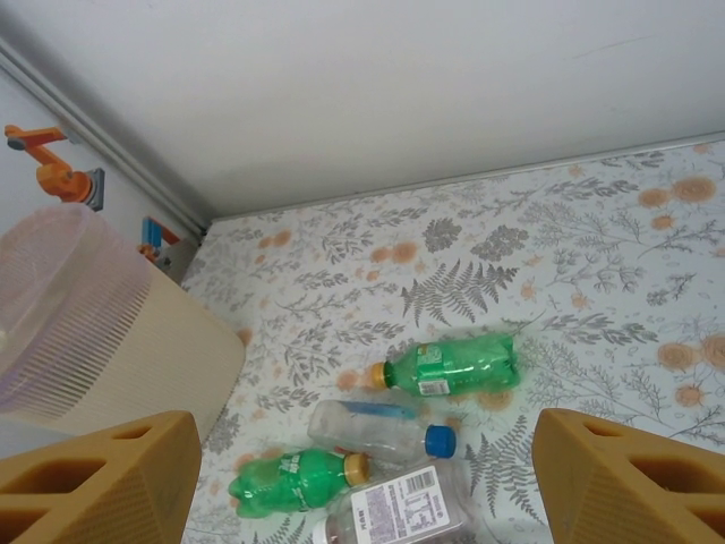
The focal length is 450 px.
From the viewpoint of the camera, is the green bottle @ column 296, row 482 to the right or left of the blue cap @ column 438, row 435?

left

Is the gap between the gripper fingertips and the white-labelled bottle @ column 383, row 431 at most 0.2 meters, measured in a straight line?

no

Should the gripper move up or down in the image if it needs to get closer to the blue cap @ column 438, row 435?

down

Which vertical image direction gets the gripper out of the way of the green bottle @ column 296, row 482?

up

